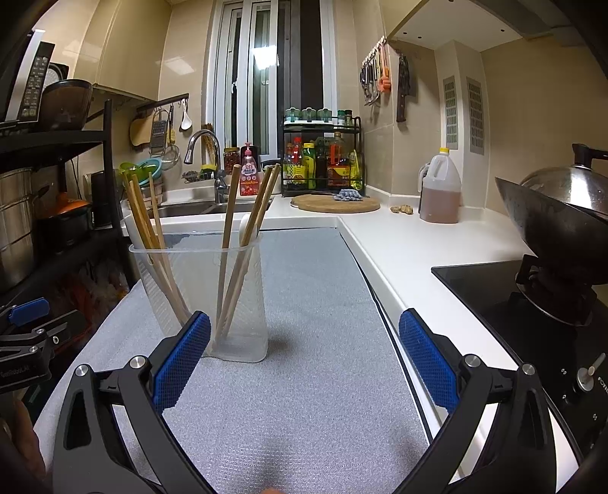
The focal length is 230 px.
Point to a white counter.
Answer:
(410, 243)

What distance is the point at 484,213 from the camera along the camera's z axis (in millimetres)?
675

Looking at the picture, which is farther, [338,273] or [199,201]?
[199,201]

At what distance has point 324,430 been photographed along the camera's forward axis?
0.170 meters

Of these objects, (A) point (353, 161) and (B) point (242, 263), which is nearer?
(B) point (242, 263)

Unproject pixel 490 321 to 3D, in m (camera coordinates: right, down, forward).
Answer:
(0.234, 0.091, 0.212)

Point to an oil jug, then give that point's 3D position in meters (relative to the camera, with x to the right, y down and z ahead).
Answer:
(441, 190), at (0.428, -0.181, 0.619)

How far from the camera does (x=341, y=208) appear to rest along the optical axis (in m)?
0.756

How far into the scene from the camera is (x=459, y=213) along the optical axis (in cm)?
68.2

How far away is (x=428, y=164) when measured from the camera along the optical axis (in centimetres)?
70.8

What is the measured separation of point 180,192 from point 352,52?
4.270 feet

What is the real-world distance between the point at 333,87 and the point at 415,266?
119.7 cm

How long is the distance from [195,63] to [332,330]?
152.2 cm

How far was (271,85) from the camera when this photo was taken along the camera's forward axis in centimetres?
111.0

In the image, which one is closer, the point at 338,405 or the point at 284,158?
the point at 338,405

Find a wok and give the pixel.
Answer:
(551,220)

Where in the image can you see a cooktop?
(513, 296)

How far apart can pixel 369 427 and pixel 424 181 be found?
712mm

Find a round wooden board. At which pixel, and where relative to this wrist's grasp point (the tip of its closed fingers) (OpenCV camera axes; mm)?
(336,203), offset (119, -198, 695)

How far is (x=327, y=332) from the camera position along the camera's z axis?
0.307 metres

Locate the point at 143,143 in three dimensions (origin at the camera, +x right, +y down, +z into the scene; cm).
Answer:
(-97.3, -63.9, 106.0)

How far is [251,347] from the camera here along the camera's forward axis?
0.255 metres
